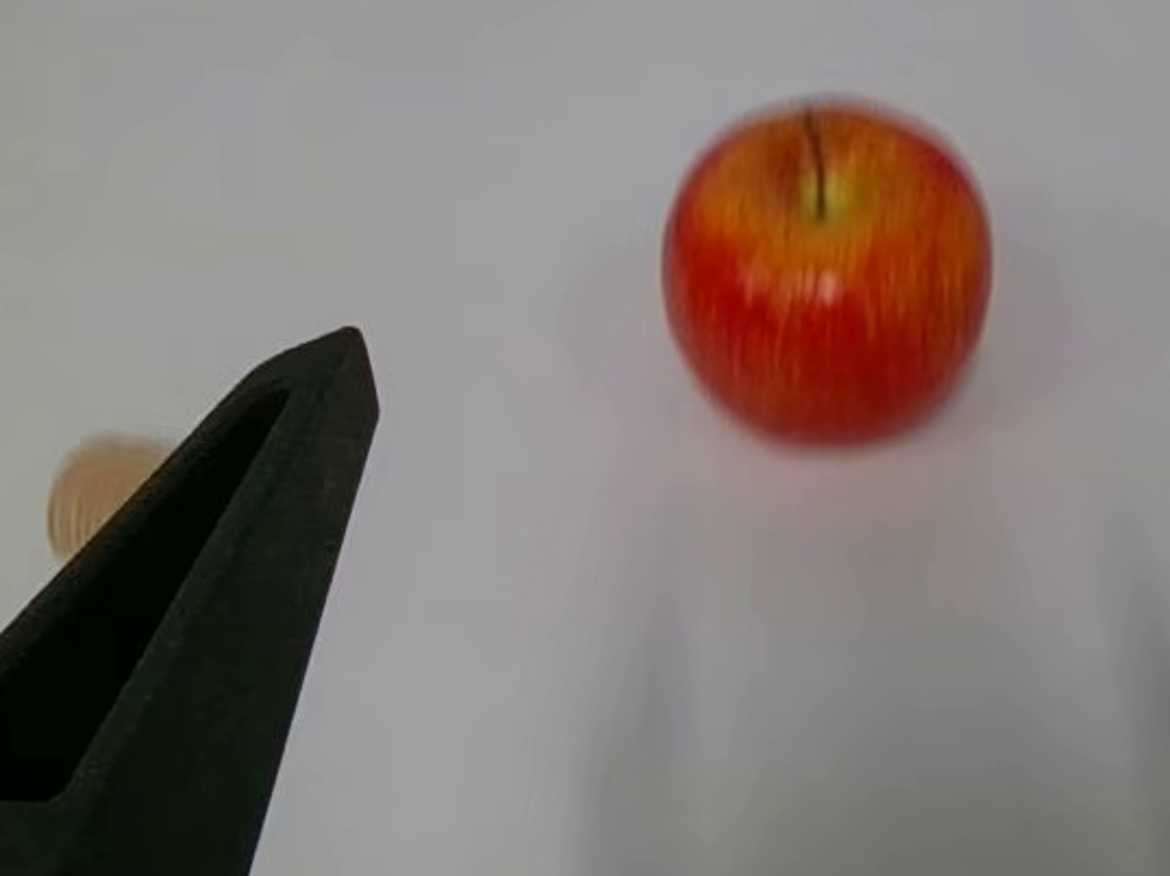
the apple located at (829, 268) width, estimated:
3.0 inches
